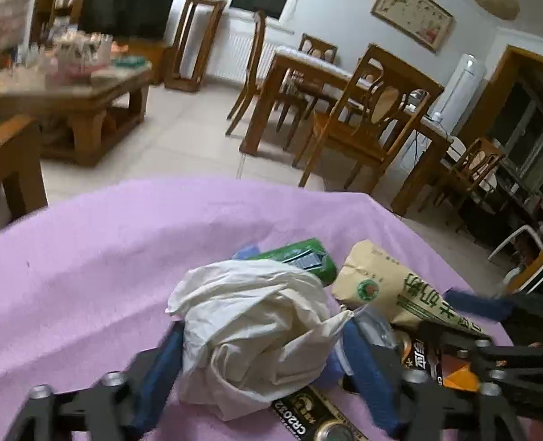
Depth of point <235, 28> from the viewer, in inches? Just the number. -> 104.2
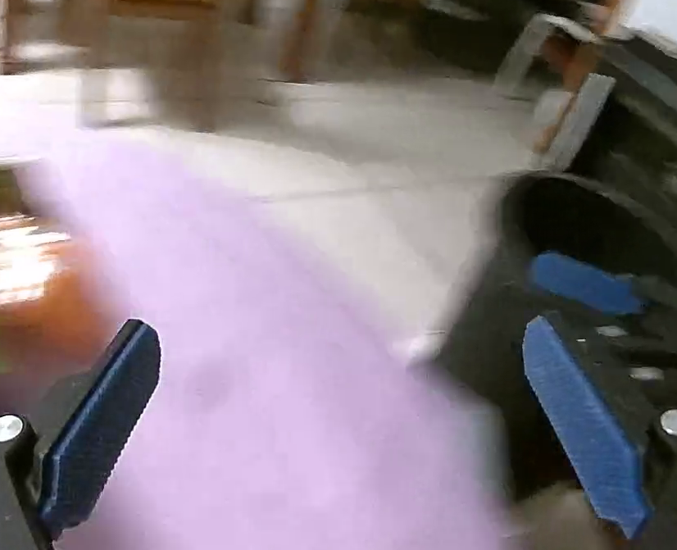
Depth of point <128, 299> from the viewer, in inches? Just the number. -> 9.3
